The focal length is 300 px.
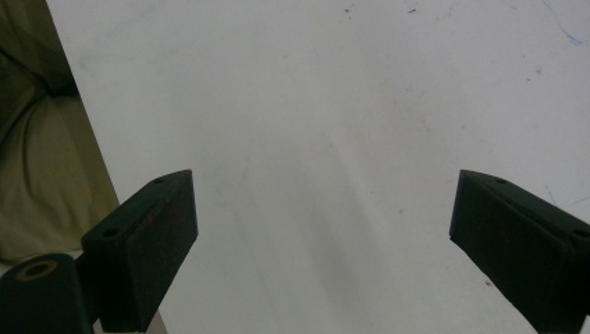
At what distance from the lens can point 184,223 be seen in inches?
3.46

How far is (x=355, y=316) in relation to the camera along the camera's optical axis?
181 mm

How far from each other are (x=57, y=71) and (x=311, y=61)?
14.50 inches

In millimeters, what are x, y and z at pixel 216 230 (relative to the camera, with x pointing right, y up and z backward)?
(-49, -40, -192)

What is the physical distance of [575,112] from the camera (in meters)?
0.180

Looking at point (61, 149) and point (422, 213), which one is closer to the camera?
point (422, 213)

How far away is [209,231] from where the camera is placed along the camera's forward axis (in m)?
0.192

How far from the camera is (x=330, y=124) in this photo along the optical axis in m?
0.191

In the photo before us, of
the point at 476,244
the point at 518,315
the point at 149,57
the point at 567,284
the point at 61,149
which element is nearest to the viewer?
the point at 567,284

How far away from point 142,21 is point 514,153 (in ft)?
0.837

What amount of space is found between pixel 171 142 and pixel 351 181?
0.391 feet

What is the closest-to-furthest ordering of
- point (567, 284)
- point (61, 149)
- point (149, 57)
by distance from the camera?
point (567, 284) → point (149, 57) → point (61, 149)

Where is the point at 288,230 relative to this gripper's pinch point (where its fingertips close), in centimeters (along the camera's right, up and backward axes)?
(-1.2, -3.3, -7.6)

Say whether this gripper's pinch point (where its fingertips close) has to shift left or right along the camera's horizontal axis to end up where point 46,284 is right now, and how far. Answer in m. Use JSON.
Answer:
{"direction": "left", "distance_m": 0.054}

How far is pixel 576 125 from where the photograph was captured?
180 mm

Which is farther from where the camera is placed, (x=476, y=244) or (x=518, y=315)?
(x=518, y=315)

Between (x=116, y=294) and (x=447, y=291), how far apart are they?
179mm

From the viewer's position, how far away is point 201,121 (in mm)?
198

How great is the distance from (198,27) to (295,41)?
0.219 ft

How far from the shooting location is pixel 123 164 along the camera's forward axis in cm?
20.1

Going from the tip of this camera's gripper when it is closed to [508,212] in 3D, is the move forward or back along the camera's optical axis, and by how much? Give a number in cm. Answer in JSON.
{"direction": "back", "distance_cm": 3.8}

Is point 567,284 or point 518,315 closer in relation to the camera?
point 567,284

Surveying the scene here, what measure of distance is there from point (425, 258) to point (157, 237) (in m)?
0.160

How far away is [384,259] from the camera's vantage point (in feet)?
0.598

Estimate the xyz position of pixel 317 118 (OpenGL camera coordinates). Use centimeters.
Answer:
(1.5, 3.0, -19.2)

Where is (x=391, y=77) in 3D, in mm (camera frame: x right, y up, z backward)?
(61, 56, -190)

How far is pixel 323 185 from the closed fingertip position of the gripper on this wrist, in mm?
77
